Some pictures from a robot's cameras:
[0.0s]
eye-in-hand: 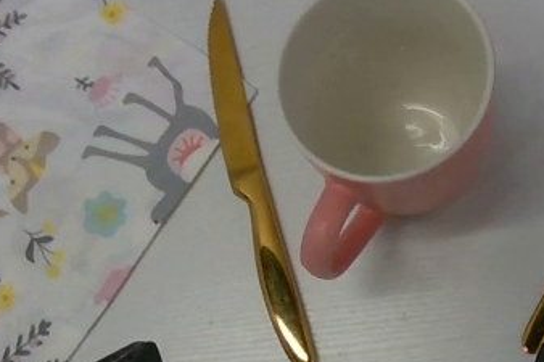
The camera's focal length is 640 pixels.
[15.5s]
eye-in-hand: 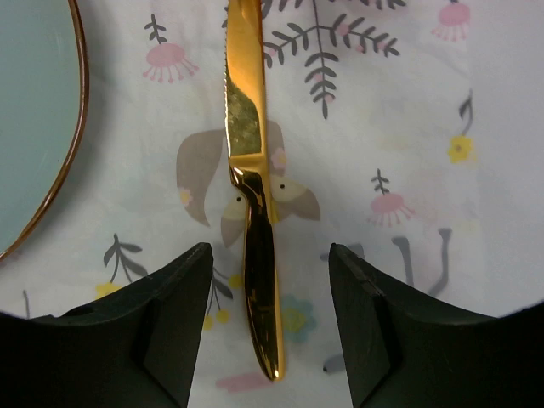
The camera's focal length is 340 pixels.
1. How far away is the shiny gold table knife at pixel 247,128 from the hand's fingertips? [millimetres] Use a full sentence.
Measured at the fingertips, my distance to the shiny gold table knife at pixel 247,128 is 58 mm.
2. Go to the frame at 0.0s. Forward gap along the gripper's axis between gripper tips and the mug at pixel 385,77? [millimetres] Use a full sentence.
The forward offset of the mug at pixel 385,77 from the gripper's fingertips along the tool axis is 163 mm.
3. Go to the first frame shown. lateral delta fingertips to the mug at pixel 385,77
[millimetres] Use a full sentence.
The lateral move that lines the hand up with the mug at pixel 385,77 is 17 mm to the right.
